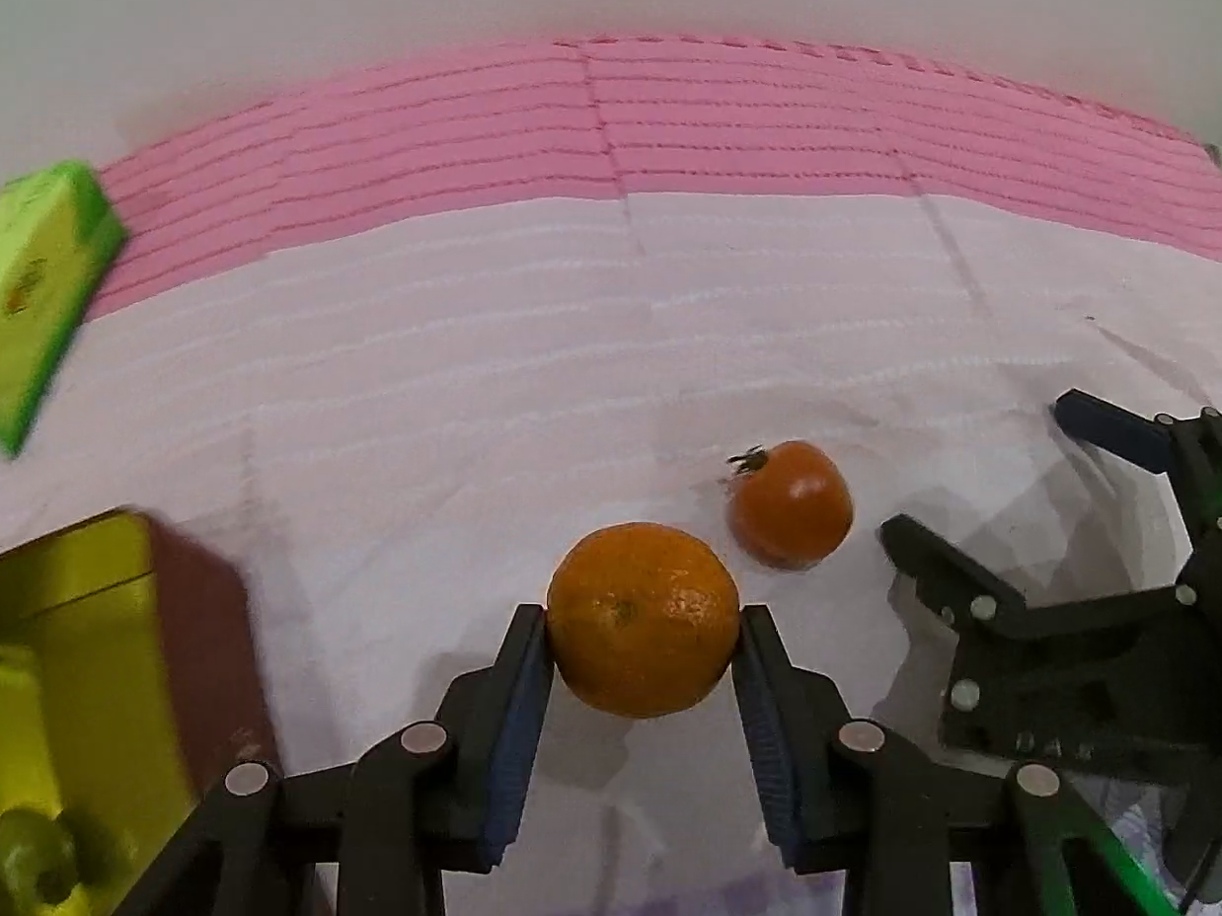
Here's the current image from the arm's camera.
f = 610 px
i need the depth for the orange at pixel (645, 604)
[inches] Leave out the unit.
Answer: 4.1
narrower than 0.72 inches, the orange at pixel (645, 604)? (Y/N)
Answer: N
